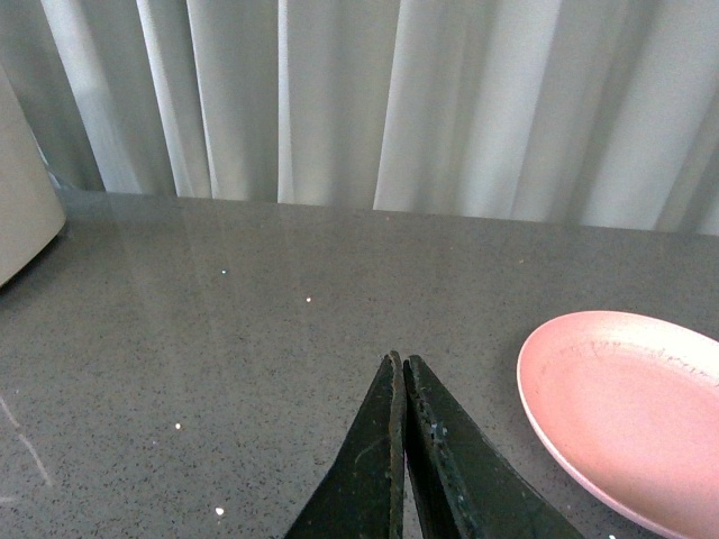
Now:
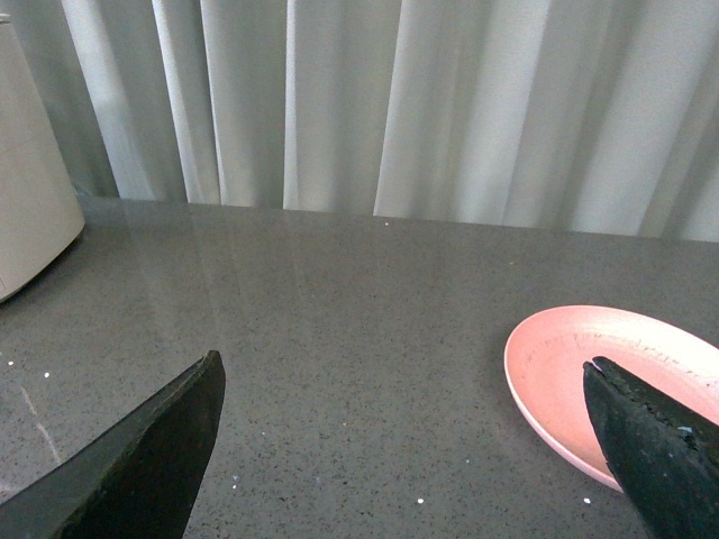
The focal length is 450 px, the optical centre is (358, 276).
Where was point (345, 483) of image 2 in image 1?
hidden
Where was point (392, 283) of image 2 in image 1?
[393, 284]
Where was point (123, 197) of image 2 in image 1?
[107, 189]
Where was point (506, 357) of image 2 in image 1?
[518, 370]
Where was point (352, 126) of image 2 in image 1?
[350, 114]
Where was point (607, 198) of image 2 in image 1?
[622, 190]
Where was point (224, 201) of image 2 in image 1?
[215, 193]
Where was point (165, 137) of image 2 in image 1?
[151, 127]
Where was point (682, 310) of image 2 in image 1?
[706, 314]
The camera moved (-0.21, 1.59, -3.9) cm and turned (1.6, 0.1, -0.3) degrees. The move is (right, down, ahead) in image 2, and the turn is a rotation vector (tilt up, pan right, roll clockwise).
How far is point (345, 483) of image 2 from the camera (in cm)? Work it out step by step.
In image 1: hidden, so can't triangulate
Depth by eye ≈ 33.4 cm
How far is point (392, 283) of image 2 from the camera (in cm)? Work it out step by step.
In image 1: (393, 284)
Lens distortion: small
Without the rotation = (393, 284) rotated by (-1.6, -0.1, 0.3) degrees = (392, 297)
Shift in y = 297 - 283 = 14 px
Pixels from centre = 297 - 276 = 21 px
Depth = (focal length · move down - pixels from centre · move ahead) / shift = (450 · 1.59 - 21 · (-3.9)) / 14 = (715.5 - (-81.9)) / 14 = 797.4 / 14 = 57.0 cm
